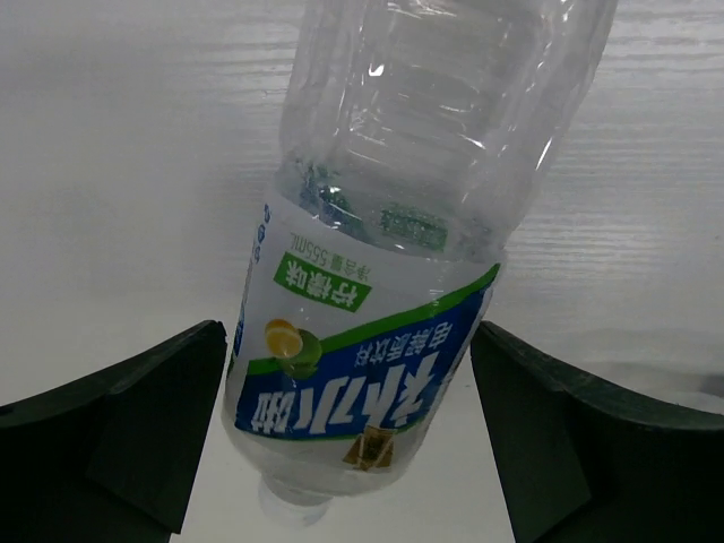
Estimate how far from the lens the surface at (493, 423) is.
About 126 millimetres.

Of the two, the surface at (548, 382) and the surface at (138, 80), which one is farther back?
The surface at (138, 80).

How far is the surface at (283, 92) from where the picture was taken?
About 148 millimetres.

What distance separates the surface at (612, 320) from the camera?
About 172 millimetres.

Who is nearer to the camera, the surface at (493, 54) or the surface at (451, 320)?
The surface at (451, 320).

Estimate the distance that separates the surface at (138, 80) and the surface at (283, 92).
About 51 millimetres.

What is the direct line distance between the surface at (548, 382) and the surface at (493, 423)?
About 41 millimetres.

